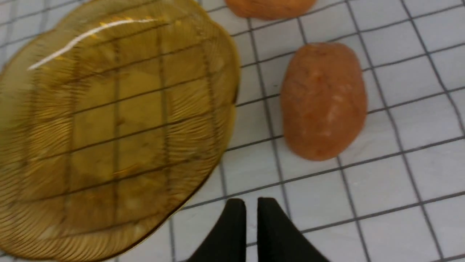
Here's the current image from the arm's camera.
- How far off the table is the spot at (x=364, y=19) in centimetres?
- It's 0.0 centimetres up.
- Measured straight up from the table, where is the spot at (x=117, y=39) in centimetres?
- Its height is 1.7 centimetres.
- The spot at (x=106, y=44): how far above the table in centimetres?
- Its height is 1.6 centimetres.
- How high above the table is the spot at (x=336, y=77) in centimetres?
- Its height is 5.8 centimetres.
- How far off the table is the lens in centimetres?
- The camera is at 26.5 centimetres.
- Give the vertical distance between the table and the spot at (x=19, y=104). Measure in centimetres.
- It's 1.8 centimetres up.
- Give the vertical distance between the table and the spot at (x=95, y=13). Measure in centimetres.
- Its height is 3.7 centimetres.
